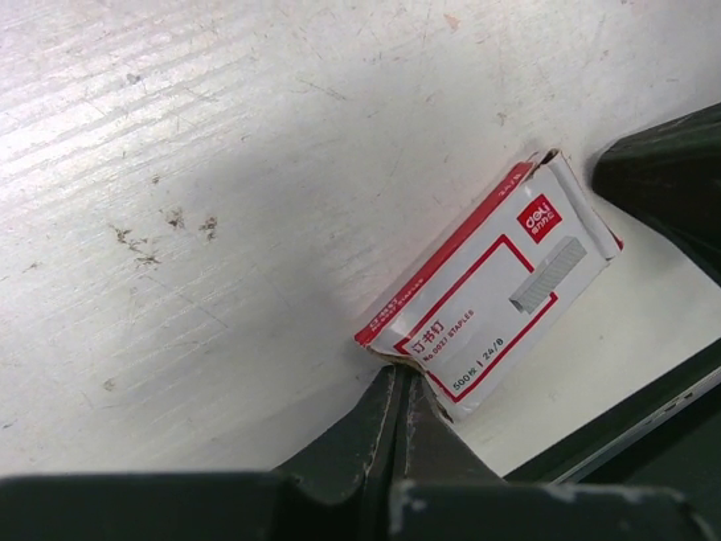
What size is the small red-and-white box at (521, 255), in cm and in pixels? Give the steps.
Physical size ≈ 6.5 cm
Opposite edges: (417, 367), (581, 192)
Size in pixels = √((581 − 417)² + (367 − 192)²) = 240 px
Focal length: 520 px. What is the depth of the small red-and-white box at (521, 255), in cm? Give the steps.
Depth = focal length × physical size ÷ size in pixels = 520 × 6.5 ÷ 240 = 14.1 cm
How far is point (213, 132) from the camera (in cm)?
11.9
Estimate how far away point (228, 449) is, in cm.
14.1
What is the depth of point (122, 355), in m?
0.125
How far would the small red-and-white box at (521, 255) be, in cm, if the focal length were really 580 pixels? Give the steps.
Depth = focal length × physical size ÷ size in pixels = 580 × 6.5 ÷ 240 = 15.7 cm
